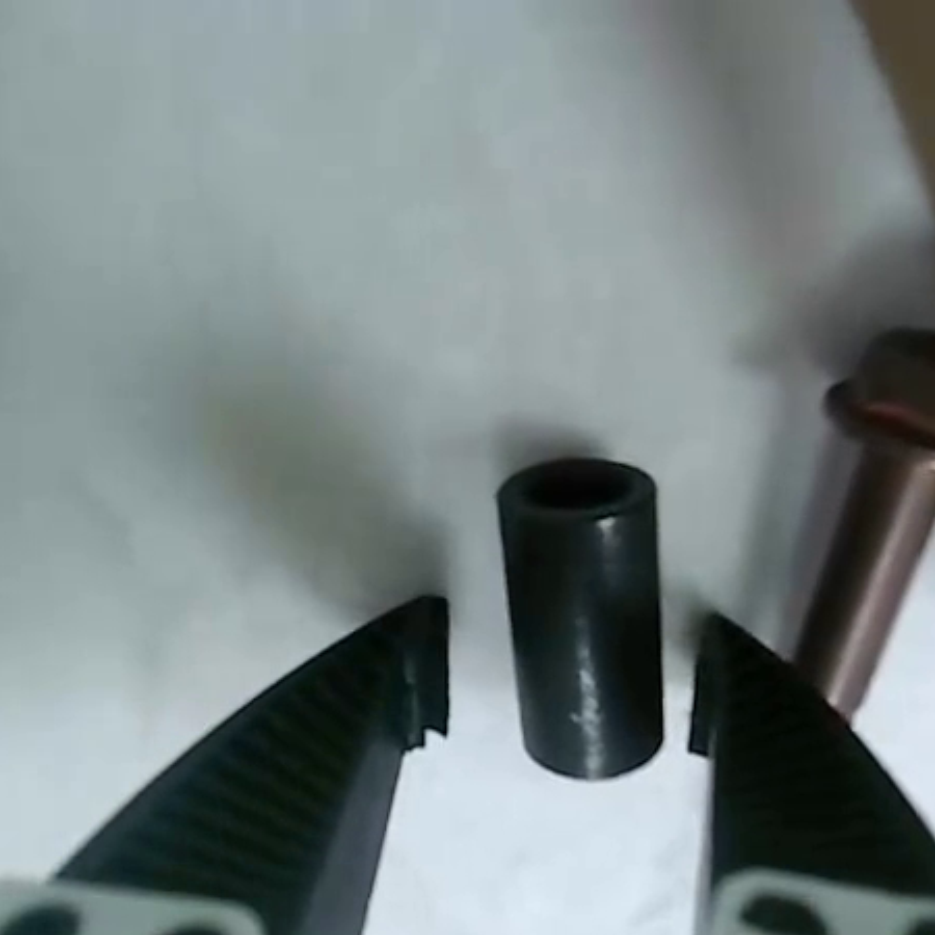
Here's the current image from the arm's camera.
Input: Can you measure the black sleeve at pixel (584, 618) to the copper bolt at pixel (902, 499)?
Options: 20 millimetres | 39 millimetres
Output: 39 millimetres
Input: Please, the length of the black sleeve?
Options: 41 millimetres | 27 millimetres
Output: 41 millimetres
Input: Find the true width of the black sleeve.
Options: 56 millimetres | 19 millimetres | 97 millimetres | 32 millimetres
Output: 19 millimetres
Input: How far away does the black sleeve sit from the point where this was shot?
Options: 113 millimetres | 208 millimetres | 712 millimetres | 385 millimetres
Output: 113 millimetres
Input: Estimate depth: the copper bolt.
Options: 56 millimetres | 108 millimetres
Output: 108 millimetres
